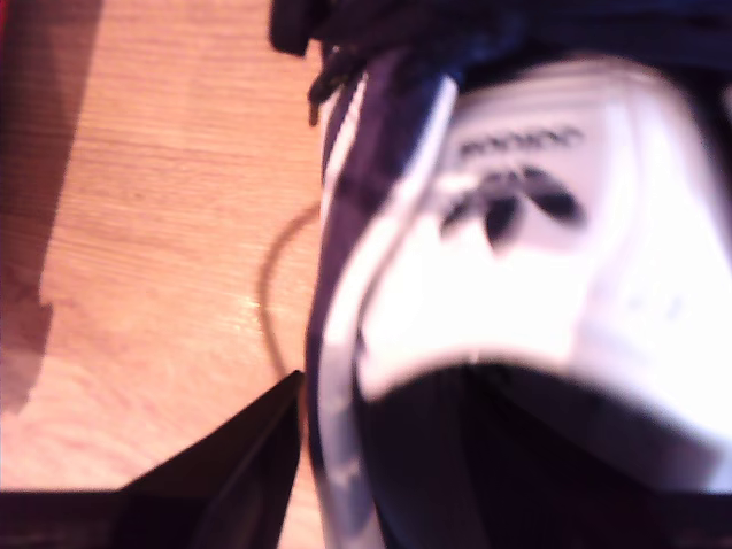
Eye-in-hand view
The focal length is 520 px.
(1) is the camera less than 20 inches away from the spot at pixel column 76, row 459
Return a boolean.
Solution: True
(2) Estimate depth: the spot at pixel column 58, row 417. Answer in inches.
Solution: Roughly 7.5 inches.
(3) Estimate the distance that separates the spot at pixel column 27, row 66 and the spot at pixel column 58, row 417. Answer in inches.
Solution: About 4.8 inches.
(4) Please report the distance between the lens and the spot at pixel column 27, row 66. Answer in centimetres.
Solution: That's 18.0 centimetres.
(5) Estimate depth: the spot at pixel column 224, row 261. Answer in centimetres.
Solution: That's 17.7 centimetres.
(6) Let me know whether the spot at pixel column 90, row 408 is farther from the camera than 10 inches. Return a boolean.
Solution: False
